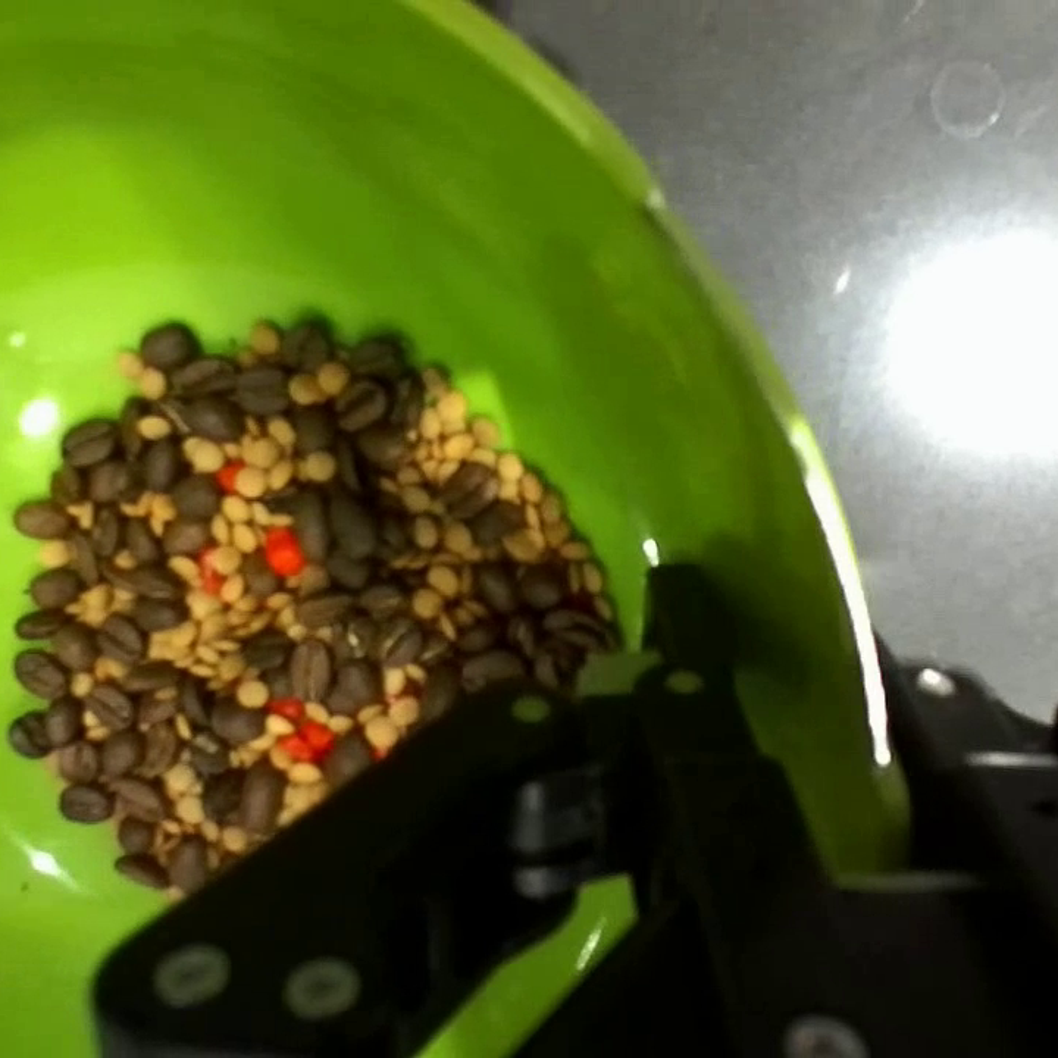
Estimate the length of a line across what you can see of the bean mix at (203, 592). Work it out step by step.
Physical size ≈ 10.0 cm
Endpoints: (23, 690), (497, 435)
Size in the image = √((497 - 23)² + (690 - 435)²) = 538 px
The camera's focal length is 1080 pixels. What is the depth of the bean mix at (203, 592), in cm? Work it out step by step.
Depth = focal length × physical size / size in the image = 1080 × 10.0 / 538 = 20.1 cm
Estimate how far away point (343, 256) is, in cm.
18.1
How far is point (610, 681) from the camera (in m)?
0.135
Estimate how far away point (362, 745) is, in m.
0.197
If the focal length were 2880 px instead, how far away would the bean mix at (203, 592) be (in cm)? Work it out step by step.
Depth = focal length × physical size / size in the image = 2880 × 10.0 / 538 = 53.5 cm
